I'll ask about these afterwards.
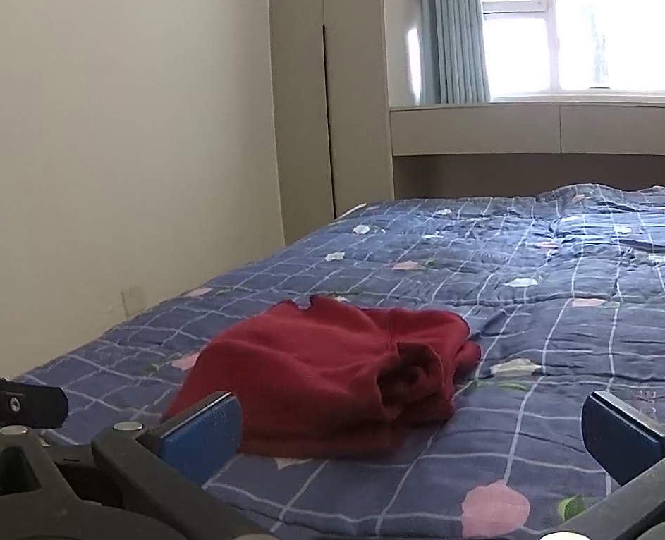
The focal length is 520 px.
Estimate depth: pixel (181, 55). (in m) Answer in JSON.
{"answer_m": 1.76}
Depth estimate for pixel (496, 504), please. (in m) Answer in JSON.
{"answer_m": 0.29}
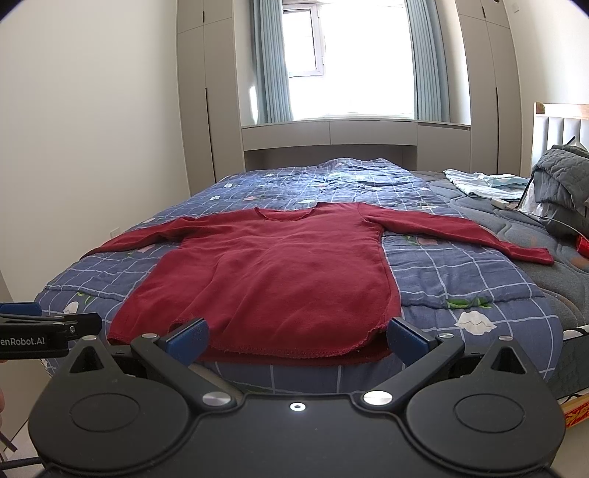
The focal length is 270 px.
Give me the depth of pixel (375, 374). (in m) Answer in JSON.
{"answer_m": 0.25}
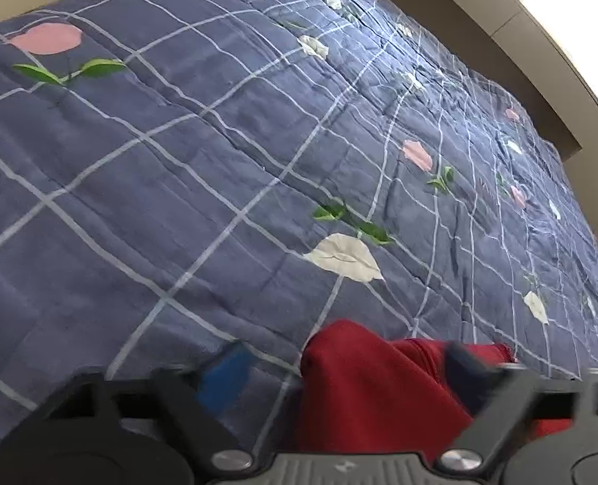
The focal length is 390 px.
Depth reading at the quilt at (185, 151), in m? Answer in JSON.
{"answer_m": 0.20}
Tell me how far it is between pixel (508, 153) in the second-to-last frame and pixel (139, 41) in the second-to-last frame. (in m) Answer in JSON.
{"answer_m": 3.01}
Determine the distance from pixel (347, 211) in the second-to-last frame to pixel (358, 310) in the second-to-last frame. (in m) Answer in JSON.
{"answer_m": 0.38}
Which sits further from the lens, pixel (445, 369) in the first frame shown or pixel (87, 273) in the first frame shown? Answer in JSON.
{"answer": "pixel (87, 273) in the first frame shown"}
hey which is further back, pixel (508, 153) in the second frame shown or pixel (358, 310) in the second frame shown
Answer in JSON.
{"answer": "pixel (508, 153) in the second frame shown"}
